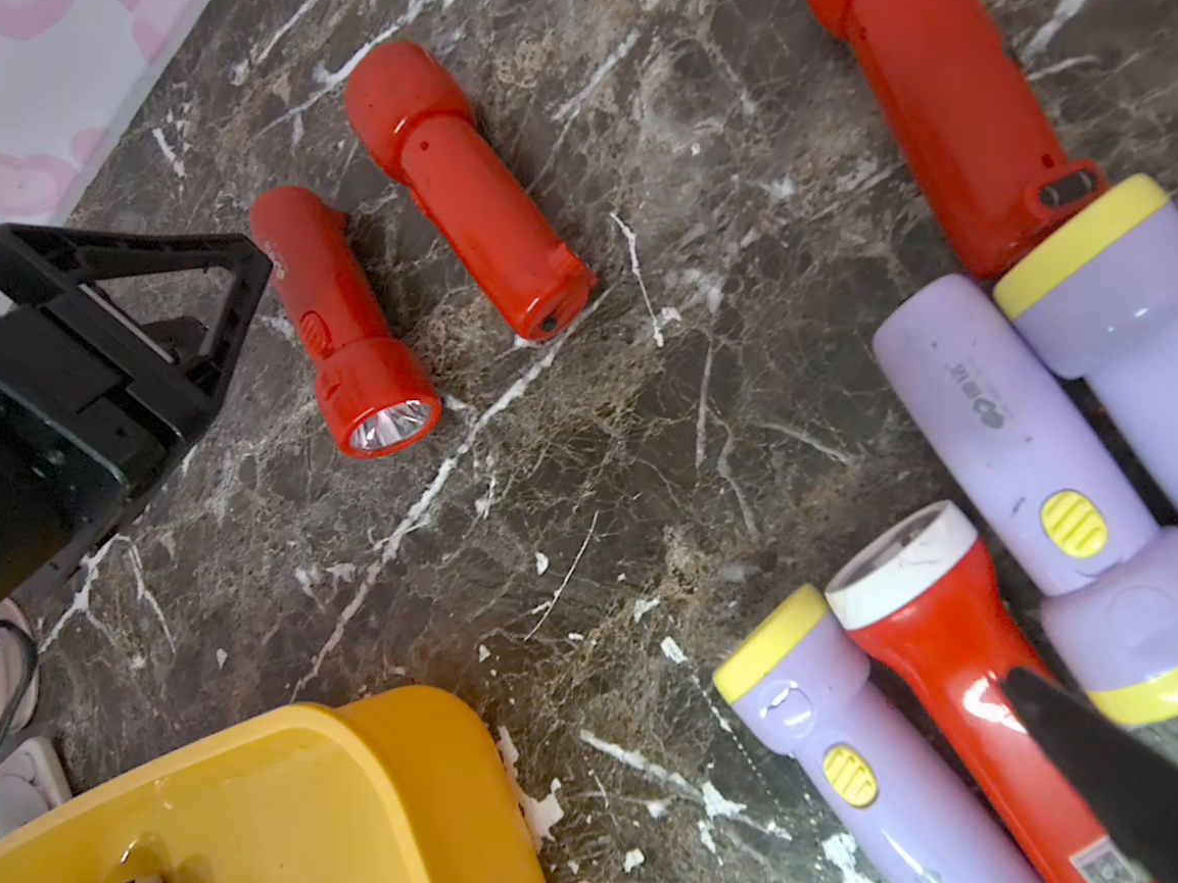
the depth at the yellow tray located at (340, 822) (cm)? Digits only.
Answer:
32.6
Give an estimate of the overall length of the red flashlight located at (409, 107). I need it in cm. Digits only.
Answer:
12.6
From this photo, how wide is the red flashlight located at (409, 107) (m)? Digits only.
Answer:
0.034
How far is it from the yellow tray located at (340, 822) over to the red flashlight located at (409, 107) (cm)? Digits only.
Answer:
30.0
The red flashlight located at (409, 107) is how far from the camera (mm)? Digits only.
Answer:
260
